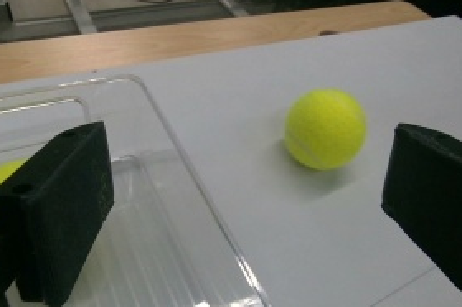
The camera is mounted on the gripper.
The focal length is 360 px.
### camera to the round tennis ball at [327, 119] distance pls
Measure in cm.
I'd say 26.8 centimetres.

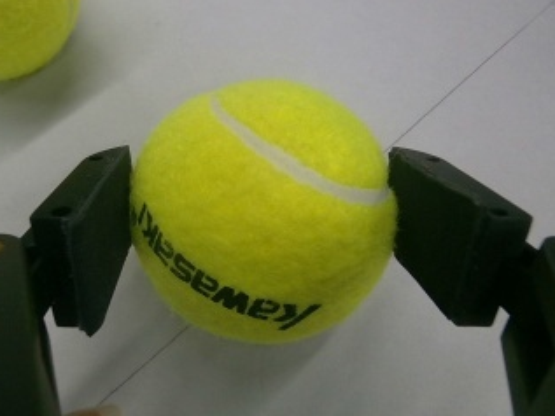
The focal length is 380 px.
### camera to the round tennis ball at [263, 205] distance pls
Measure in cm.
I'd say 8.1 centimetres.

